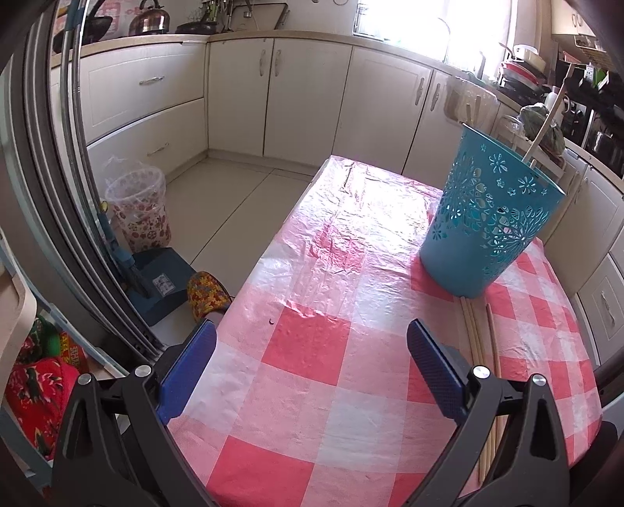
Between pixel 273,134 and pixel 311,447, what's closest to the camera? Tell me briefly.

Between pixel 273,134 and pixel 311,447, the lens is nearest to pixel 311,447.

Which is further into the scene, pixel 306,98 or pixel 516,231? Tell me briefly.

Between pixel 516,231 and pixel 306,98, the one that lies farther from the camera is pixel 306,98.

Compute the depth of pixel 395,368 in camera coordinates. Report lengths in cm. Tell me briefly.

Measured from the camera, pixel 395,368 is 16.1 cm away.

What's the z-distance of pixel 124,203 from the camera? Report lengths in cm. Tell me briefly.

Pixel 124,203 lies at roughly 54.7 cm from the camera.

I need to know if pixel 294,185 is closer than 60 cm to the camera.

Nope.

